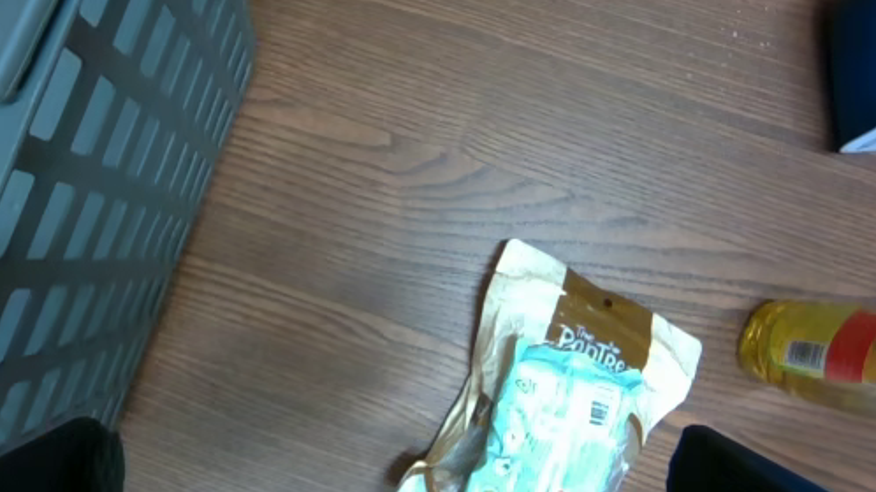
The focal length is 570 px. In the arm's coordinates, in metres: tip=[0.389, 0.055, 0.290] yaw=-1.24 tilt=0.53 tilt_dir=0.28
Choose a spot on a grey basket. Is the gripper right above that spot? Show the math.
Grey basket: pixel (37, 64)
Going straight down, the gripper lands at: (370, 331)
Offset right in the image ≈ -0.084 m
Offset up in the image ≈ 0.082 m
Image right, in the arm's axes = (cos(yaw), sin(yaw)) = (cos(-1.24), sin(-1.24)) = (0.325, -0.946)
Image up, in the arm's axes = (-sin(yaw), cos(yaw)) = (0.946, 0.325)
Move = offset right * image right + offset up * image up = -0.084 * (0.325, -0.946) + 0.082 * (0.946, 0.325) = (0.050, 0.106) m
Goal = tip + move = (0.389, 0.055) + (0.050, 0.106) = (0.439, 0.161) m
Distance to move = sqrt(0.050^2 + 0.106^2) = 0.117 m
Lined up (within 0.02 m)? 0.117 >= 0.02, so no
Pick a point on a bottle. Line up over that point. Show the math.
Bottle: pixel (854, 357)
Going straight down, the gripper lands at: (370, 331)
Offset right in the image ≈ 0.264 m
Offset up in the image ≈ -0.008 m
Image right, in the arm's axes = (cos(yaw), sin(yaw)) = (cos(-1.24), sin(-1.24)) = (0.325, -0.946)
Image up, in the arm's axes = (-sin(yaw), cos(yaw)) = (0.946, 0.325)
Move = offset right * image right + offset up * image up = 0.264 * (0.325, -0.946) + (-0.008) * (0.946, 0.325) = (0.078, -0.252) m
Goal = tip + move = (0.389, 0.055) + (0.078, -0.252) = (0.467, -0.197) m
Distance to move = sqrt(0.078^2 + (-0.252)^2) = 0.264 m
Lined up already (within 0.02 m)? 0.264 >= 0.02, so no
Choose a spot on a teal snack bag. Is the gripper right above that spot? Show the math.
Teal snack bag: pixel (584, 362)
Going straight down, the gripper lands at: (370, 331)
Offset right in the image ≈ 0.131 m
Offset up in the image ≈ -0.016 m
Image right, in the arm's axes = (cos(yaw), sin(yaw)) = (cos(-1.24), sin(-1.24)) = (0.325, -0.946)
Image up, in the arm's axes = (-sin(yaw), cos(yaw)) = (0.946, 0.325)
Move = offset right * image right + offset up * image up = 0.131 * (0.325, -0.946) + (-0.016) * (0.946, 0.325) = (0.027, -0.129) m
Goal = tip + move = (0.389, 0.055) + (0.027, -0.129) = (0.416, -0.074) m
Distance to move = sqrt(0.027^2 + (-0.129)^2) = 0.132 m
Lined up (within 0.02 m)? 0.132 >= 0.02, so no
